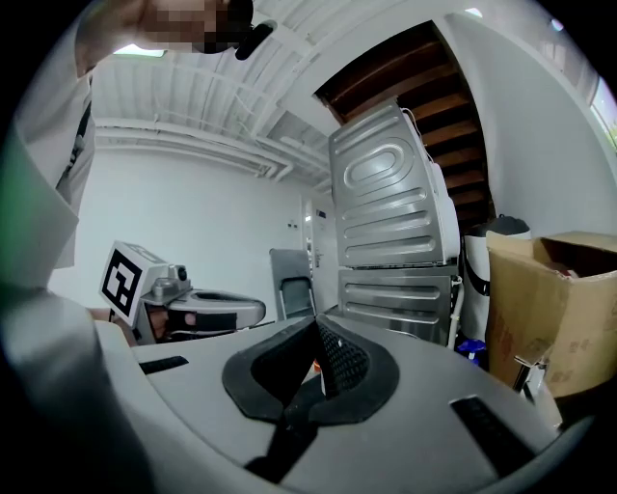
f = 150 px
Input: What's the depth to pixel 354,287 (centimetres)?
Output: 65.1
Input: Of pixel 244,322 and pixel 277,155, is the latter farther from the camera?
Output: yes
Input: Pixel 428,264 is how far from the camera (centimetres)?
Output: 43.3
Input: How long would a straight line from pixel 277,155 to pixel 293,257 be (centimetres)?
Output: 137.7
